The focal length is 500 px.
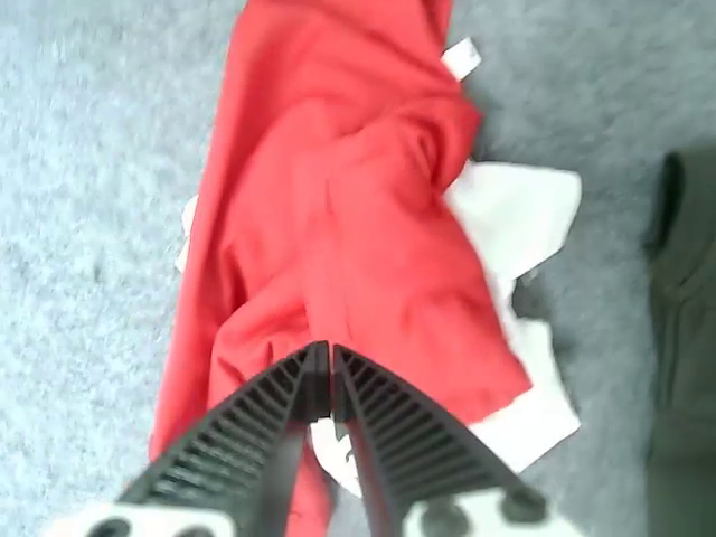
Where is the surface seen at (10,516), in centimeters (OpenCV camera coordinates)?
(-21.7, 15.5, 31.5)

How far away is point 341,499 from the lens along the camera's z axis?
27.8cm

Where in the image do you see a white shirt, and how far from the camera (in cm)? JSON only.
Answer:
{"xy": [520, 218], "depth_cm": 22.9}

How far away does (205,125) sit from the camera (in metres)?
0.284

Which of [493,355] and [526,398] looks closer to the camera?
[493,355]

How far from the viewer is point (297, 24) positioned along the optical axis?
0.231m

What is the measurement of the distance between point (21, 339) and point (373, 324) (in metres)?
0.235

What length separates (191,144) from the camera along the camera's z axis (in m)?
0.286

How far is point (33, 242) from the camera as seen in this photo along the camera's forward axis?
1.001 feet

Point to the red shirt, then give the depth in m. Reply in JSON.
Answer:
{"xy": [337, 214], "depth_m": 0.199}

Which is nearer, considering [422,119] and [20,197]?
[422,119]

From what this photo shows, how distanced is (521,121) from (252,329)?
0.546 feet

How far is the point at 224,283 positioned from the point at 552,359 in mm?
153

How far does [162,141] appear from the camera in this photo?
0.289 m

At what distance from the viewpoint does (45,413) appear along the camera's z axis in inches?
12.11

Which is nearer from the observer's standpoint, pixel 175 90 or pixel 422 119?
pixel 422 119

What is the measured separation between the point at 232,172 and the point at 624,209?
18.8cm

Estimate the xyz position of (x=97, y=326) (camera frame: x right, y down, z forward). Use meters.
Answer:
(-0.153, 0.033, 0.300)

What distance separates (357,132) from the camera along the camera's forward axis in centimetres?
19.9
